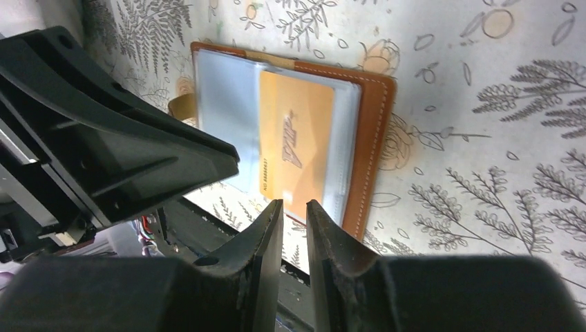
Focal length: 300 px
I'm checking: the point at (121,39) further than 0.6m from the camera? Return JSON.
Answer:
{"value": false}
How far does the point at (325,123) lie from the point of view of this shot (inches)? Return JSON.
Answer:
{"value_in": 6.1}
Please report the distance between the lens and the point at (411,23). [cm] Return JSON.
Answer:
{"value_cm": 12.3}
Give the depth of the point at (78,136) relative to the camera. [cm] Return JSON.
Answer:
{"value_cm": 14.8}
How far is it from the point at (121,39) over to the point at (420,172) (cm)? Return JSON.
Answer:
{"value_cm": 33.3}
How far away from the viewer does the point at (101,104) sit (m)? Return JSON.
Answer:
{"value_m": 0.164}
